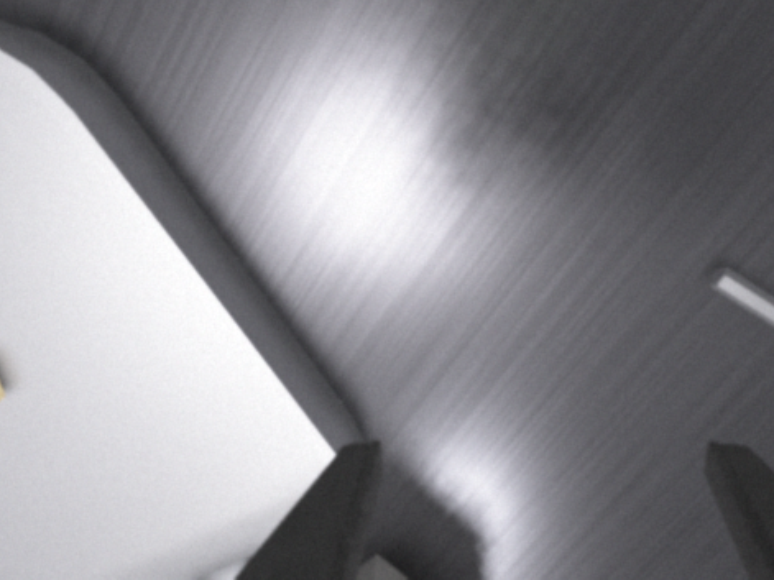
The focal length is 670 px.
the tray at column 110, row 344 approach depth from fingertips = 6.8 centimeters
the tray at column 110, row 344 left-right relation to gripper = left
